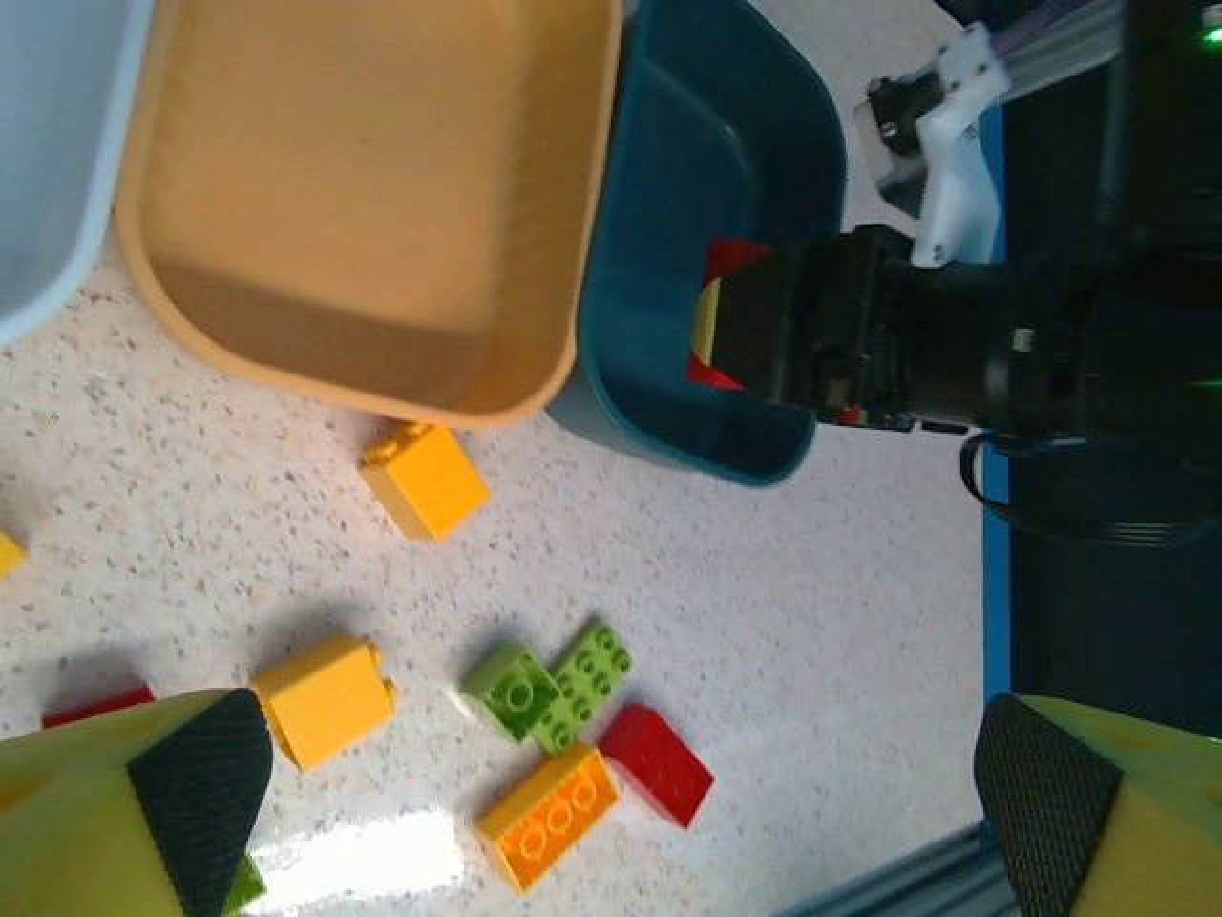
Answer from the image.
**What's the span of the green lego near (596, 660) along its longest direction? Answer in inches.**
Approx. 2.5 inches.

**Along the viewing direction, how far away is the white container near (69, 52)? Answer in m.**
Approx. 0.254 meters.

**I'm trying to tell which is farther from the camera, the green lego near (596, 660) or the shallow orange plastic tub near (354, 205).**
The green lego.

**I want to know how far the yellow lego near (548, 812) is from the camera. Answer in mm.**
Approx. 339 millimeters.

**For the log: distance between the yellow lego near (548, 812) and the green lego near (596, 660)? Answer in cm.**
Approx. 7.3 centimeters.

